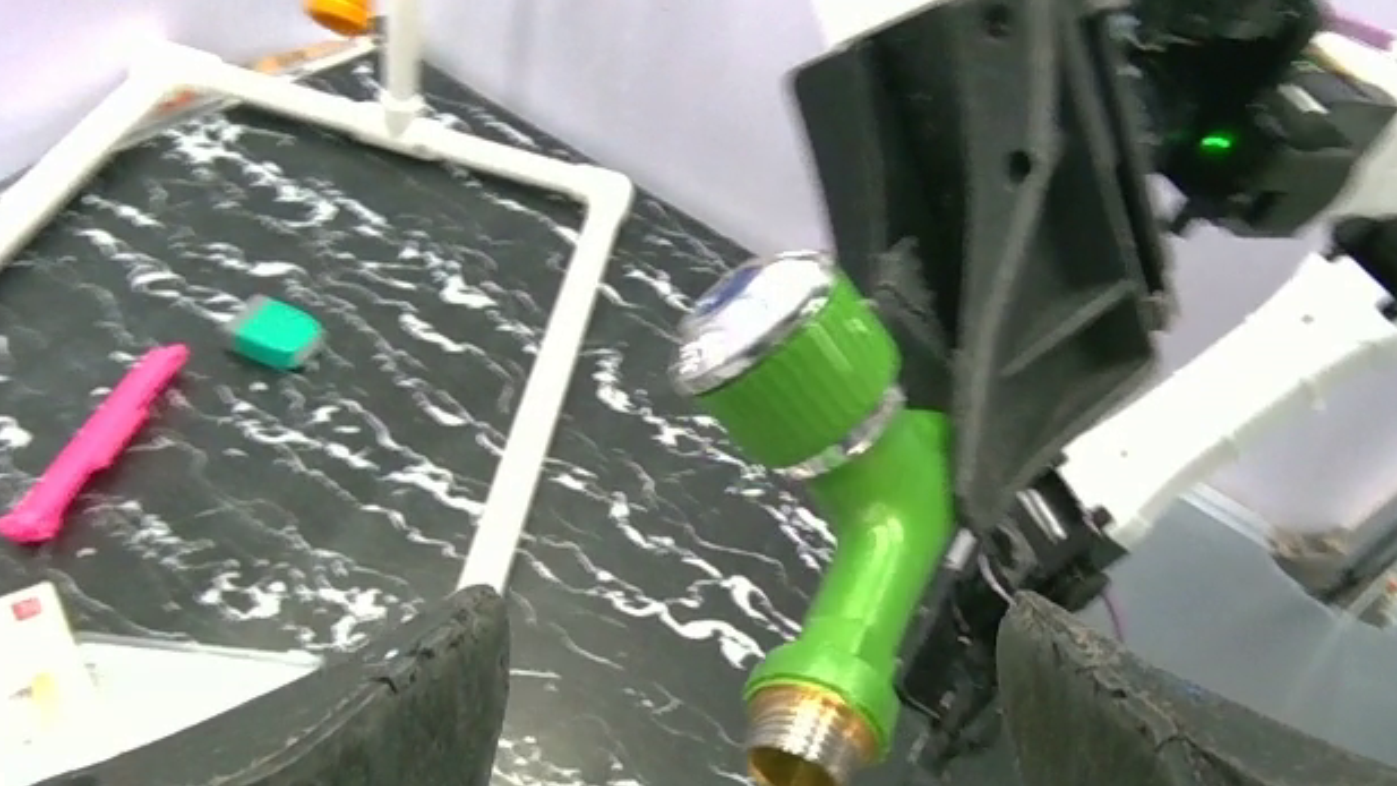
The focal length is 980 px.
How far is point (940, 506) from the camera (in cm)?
20.3
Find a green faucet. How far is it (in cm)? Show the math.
Pixel: (786, 368)
Edge pixels: (783, 257), (880, 758)
Apparent size = sqrt((880 - 783)^2 + (758 - 257)^2) = 510 px
True size ≈ 9.2 cm
Depth = focal length * true size / apparent size = 980 * 9.2 / 510 = 17.7 cm
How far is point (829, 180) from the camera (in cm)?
24.8
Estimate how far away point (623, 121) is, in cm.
92.2
